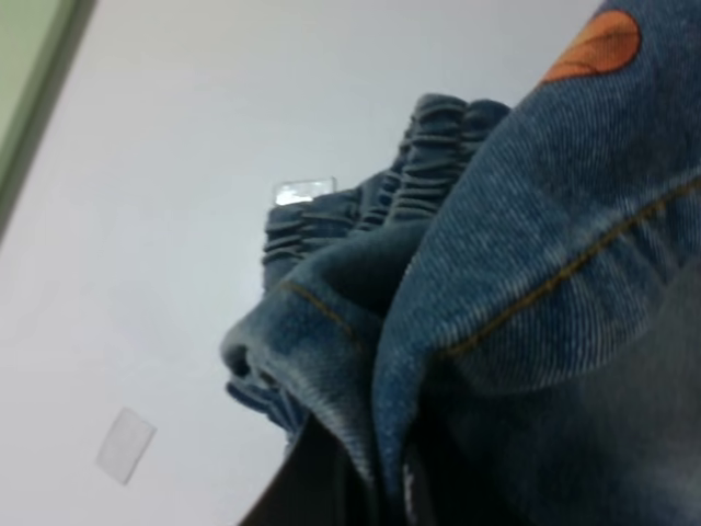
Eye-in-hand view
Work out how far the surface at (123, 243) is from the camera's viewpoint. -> around 31.9 cm
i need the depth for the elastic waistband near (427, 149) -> around 23.1 cm
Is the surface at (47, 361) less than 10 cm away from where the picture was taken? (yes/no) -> no
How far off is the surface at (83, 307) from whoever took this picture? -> around 31.9 cm
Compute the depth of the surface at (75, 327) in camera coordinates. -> around 31.9 cm
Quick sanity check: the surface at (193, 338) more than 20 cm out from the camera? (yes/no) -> yes
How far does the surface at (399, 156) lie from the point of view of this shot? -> around 24.1 cm
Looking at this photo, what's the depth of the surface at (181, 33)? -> around 33.3 cm
